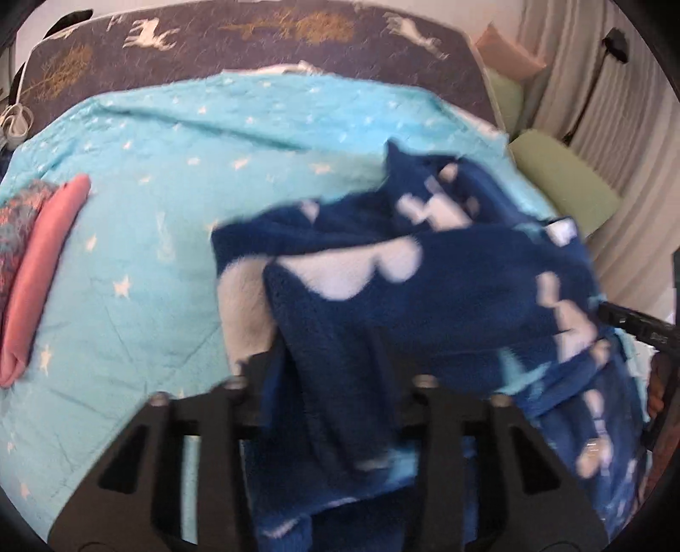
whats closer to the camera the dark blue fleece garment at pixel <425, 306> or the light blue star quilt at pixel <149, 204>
Looks like the dark blue fleece garment.

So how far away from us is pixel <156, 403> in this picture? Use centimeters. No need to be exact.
Approximately 6 centimeters.

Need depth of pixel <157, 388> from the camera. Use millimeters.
109 millimeters.

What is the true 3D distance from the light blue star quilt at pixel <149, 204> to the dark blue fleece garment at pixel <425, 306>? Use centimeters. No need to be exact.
It's about 26 centimeters.

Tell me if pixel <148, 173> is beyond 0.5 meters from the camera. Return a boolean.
False

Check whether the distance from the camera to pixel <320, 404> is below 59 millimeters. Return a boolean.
False

